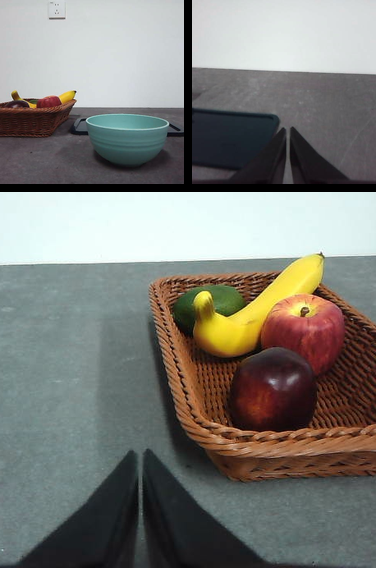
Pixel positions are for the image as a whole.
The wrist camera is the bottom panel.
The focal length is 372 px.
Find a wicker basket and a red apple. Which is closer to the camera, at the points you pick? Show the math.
Wicker basket: at (282, 443), depth ≈ 21.0 cm
Red apple: at (303, 331), depth ≈ 31.2 cm
Depths: 21.0 < 31.2
Closer: wicker basket
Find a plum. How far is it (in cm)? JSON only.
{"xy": [273, 389], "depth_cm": 26.4}
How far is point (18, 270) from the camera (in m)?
0.66
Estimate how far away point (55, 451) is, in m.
0.29
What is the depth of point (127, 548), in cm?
9.7
